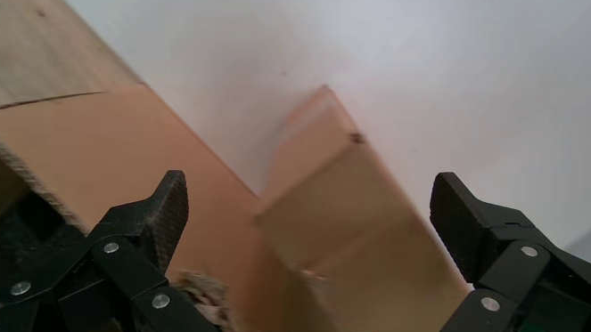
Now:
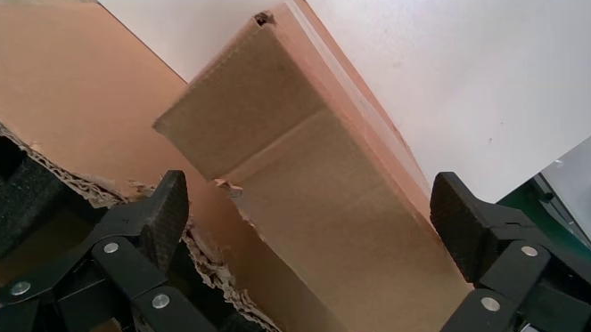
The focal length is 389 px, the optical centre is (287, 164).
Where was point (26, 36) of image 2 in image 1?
[91, 125]
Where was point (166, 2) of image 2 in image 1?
[206, 87]
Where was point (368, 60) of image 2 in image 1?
[386, 145]
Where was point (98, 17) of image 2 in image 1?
[145, 99]
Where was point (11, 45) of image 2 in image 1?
[80, 136]
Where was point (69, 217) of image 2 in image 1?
hidden
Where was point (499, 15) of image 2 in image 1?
[508, 111]
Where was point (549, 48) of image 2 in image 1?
[555, 141]
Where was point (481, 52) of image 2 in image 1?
[492, 143]
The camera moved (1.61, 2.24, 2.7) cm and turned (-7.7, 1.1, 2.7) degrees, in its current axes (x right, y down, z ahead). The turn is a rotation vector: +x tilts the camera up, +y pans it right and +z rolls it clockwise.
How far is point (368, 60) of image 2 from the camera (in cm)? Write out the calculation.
Same point in image 1: (386, 145)
Lens distortion: small
Without the rotation = (386, 145) rotated by (7.7, -1.1, -2.7) degrees = (377, 88)
Shift in y = 88 - 60 = 28 px
Pixels from centre = 88 - 164 = -76 px
Depth = (focal length · move down - pixels from centre · move ahead) / shift = (389 · 2.24 - (-76) · 2.7) / 28 = (871.36 - (-205.2)) / 28 = 1076.56 / 28 = 38.4 cm
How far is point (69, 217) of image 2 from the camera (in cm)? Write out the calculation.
Same point in image 1: hidden, so can't triangulate
Depth ≈ 48.0 cm
